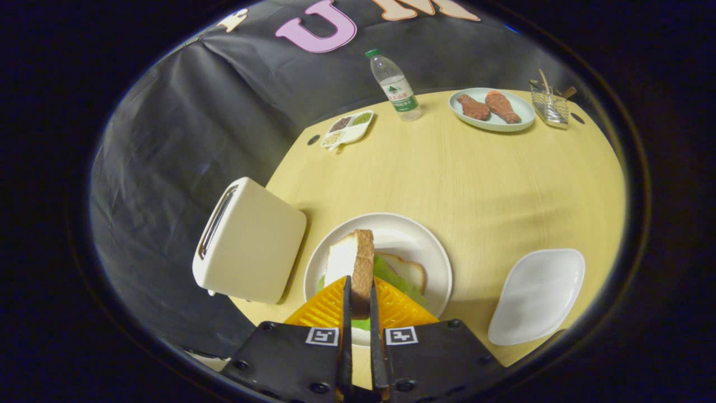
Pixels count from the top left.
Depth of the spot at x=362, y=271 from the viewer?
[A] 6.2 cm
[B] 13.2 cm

B

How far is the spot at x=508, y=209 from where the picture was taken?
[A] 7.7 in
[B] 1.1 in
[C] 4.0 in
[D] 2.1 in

A

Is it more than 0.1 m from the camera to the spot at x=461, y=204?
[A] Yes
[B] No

A

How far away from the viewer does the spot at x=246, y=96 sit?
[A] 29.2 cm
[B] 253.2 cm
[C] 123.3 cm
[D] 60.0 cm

D

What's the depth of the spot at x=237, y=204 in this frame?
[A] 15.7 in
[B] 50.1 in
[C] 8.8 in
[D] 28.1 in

C

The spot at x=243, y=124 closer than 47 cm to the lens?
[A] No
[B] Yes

A

